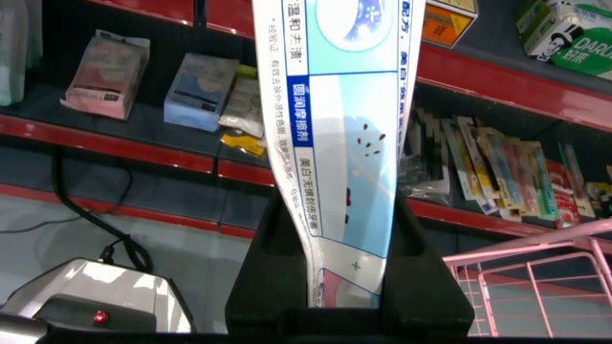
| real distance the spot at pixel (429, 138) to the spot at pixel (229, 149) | 0.50 metres |
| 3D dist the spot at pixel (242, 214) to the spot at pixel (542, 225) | 0.87 metres |
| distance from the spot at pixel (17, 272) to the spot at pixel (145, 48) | 0.84 metres |
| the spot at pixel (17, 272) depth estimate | 1.01 metres |
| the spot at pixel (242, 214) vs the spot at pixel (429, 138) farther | the spot at pixel (242, 214) |
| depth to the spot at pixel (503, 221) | 0.80 metres |
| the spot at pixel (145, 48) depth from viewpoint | 0.78 metres |
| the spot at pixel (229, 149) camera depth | 0.74 metres |
